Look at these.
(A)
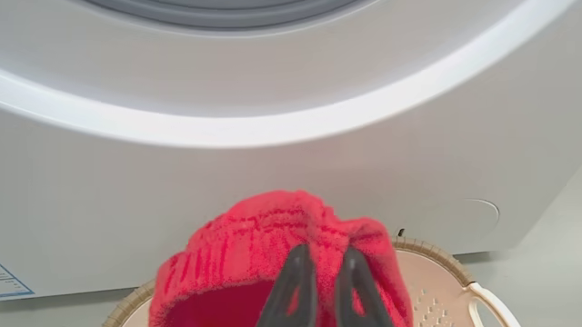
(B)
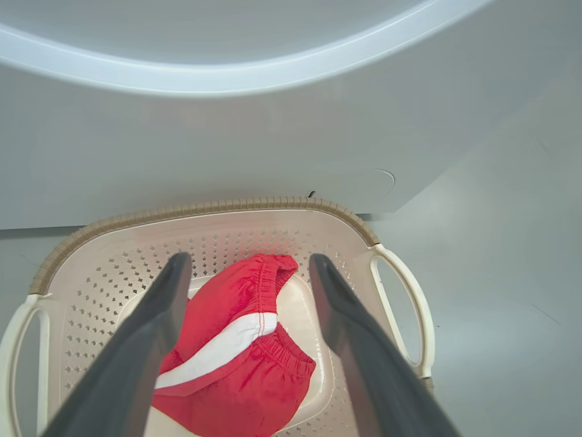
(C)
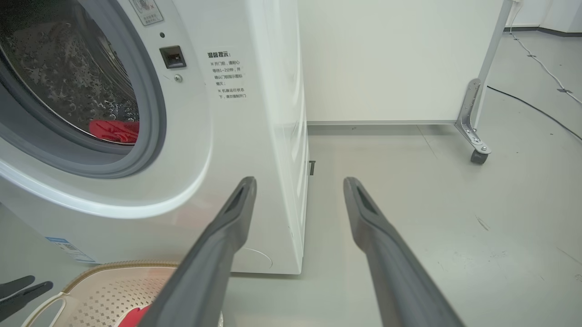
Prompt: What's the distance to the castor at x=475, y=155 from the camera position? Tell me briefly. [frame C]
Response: About 67.8 centimeters.

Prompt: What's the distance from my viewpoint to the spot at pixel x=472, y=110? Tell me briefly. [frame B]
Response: Roughly 26.9 centimeters.

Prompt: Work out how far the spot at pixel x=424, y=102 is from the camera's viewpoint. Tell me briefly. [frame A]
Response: That's 27.1 centimeters.

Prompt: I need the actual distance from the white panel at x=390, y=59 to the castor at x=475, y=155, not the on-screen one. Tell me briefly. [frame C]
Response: Best guess: 39.8 centimeters.

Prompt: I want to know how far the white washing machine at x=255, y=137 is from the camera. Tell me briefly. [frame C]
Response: 24.5 centimeters or so.

